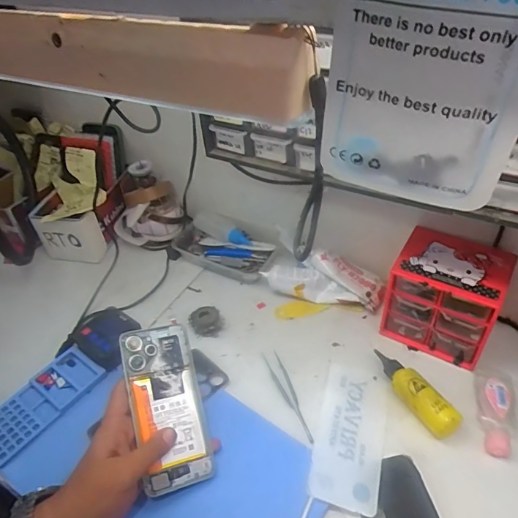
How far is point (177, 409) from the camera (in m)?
0.478
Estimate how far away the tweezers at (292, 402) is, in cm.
54.2
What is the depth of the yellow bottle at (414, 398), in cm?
51.2
